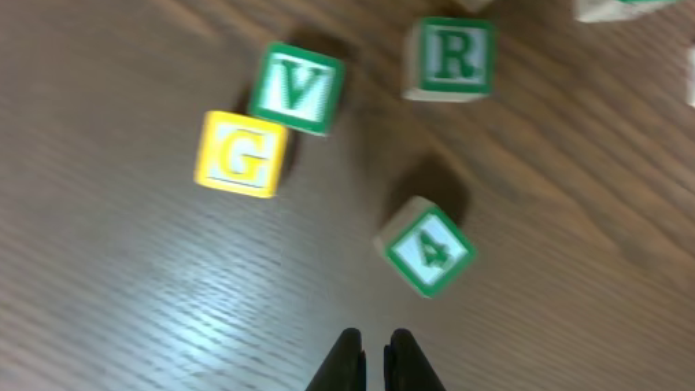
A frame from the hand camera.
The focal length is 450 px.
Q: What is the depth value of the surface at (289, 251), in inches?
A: 8.4 in
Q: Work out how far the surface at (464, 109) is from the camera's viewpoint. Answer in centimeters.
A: 20.9 cm
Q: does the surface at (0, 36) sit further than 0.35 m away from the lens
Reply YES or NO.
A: NO
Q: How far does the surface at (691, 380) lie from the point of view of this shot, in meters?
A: 0.230 m
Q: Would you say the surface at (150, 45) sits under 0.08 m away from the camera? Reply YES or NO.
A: NO
